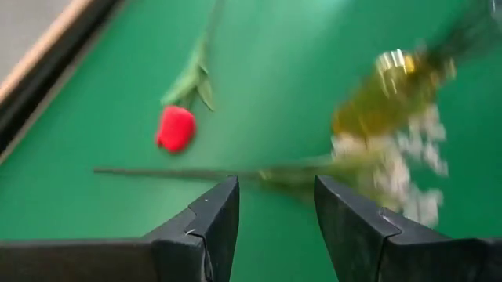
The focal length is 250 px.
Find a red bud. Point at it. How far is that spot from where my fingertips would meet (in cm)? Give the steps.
Where the fingertips would meet: pixel (277, 187), depth ≈ 11.0 cm
Red bud: pixel (174, 128), depth ≈ 25.5 cm
Ahead = object depth - fingertip depth = 25.5 - 11.0 = 14.5 cm
Right of the fingertips ≈ -9.0 cm
Down from the fingertips ≈ -3.4 cm
Distance = √(ahead² + right² + down²) = √(14.5² + (-9.0)² + (-3.4)²) = 17.4 cm
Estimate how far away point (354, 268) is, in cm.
7.1
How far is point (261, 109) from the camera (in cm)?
30.4
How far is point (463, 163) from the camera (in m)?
0.324
